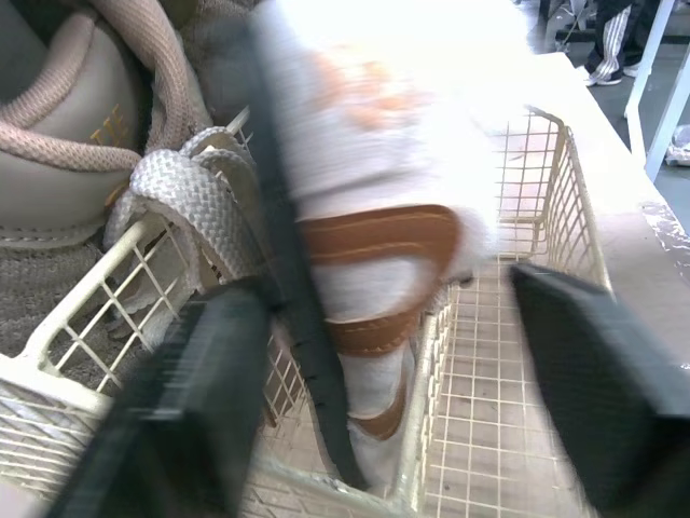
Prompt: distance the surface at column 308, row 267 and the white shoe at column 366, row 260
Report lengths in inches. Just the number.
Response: 0.5

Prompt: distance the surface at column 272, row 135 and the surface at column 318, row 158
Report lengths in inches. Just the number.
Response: 0.4

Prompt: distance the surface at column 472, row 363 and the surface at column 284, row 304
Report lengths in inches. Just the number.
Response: 7.7

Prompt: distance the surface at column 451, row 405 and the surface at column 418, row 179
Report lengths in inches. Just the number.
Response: 7.6

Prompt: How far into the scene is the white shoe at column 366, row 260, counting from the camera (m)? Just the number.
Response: 0.084

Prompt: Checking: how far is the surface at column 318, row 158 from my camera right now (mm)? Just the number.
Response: 79

